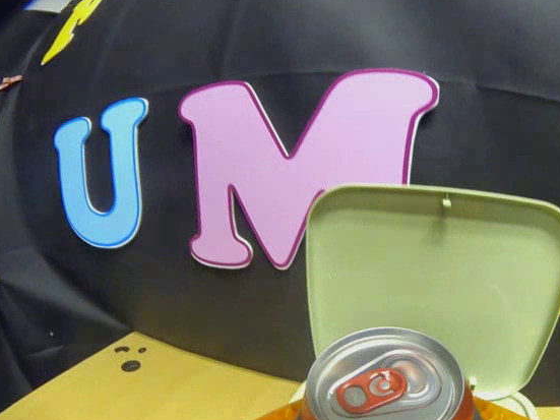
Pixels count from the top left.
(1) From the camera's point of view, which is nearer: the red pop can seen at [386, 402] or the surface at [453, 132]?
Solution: red pop can seen at [386, 402]
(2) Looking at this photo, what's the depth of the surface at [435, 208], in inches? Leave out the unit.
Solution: 7.3
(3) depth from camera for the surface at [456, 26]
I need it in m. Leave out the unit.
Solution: 0.270
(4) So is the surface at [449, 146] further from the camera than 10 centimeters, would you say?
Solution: Yes.
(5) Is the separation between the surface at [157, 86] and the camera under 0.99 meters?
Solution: Yes.
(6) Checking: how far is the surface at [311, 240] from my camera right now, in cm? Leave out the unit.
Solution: 23.0
